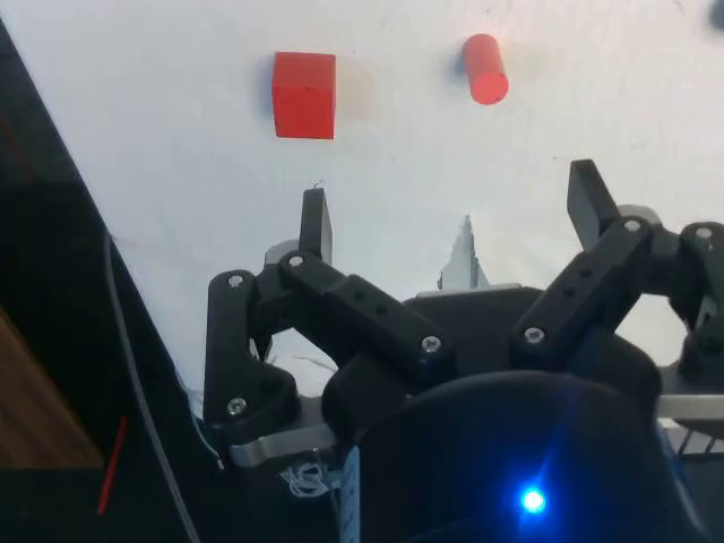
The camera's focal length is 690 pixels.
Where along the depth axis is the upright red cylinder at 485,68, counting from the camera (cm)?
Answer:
About 52.6 cm.
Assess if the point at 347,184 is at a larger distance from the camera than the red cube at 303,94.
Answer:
Yes.
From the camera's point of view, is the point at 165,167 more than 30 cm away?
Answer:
Yes.
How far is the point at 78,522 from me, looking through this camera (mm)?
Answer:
It's about 1068 mm away.
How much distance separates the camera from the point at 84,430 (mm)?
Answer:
About 1081 mm.
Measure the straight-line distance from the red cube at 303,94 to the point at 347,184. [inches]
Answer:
I get 5.7 in.
